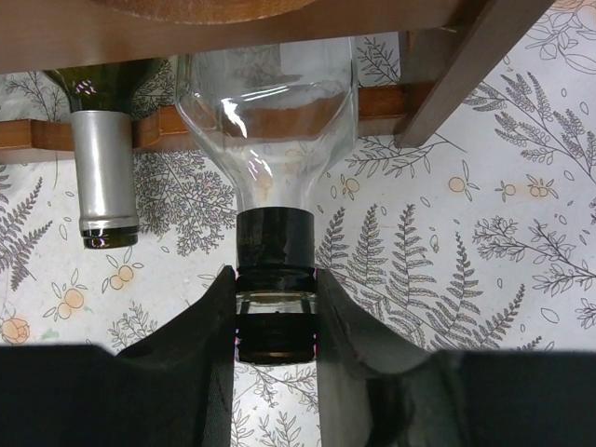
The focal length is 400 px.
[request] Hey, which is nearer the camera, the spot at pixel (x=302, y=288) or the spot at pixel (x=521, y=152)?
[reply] spot at pixel (x=302, y=288)
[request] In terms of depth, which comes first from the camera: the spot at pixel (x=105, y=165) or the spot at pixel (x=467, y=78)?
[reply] spot at pixel (x=467, y=78)
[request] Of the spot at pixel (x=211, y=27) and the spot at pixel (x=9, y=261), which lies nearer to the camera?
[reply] spot at pixel (x=211, y=27)
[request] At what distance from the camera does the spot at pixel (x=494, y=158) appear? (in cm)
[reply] 22.1
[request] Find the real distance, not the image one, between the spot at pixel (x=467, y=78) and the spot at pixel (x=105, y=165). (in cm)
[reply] 16.5
